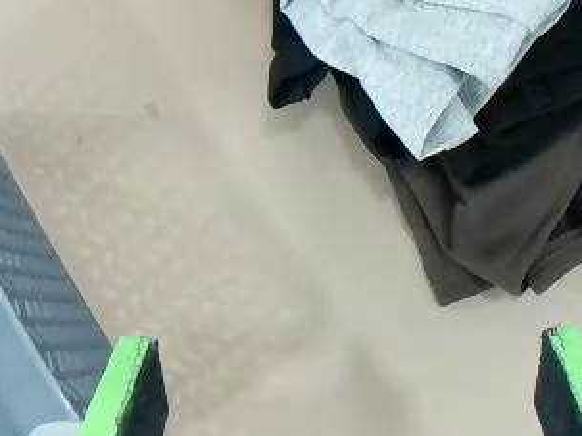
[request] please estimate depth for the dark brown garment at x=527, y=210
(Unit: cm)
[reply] 38.2 centimetres.
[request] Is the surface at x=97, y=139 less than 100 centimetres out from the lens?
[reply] Yes.
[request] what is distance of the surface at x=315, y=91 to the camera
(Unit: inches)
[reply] 18.5 inches.
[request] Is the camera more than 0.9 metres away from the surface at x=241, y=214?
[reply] No.
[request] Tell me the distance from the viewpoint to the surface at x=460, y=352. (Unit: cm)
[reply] 44.0 centimetres.
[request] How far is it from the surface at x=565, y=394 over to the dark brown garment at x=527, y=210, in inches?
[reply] 11.0 inches.
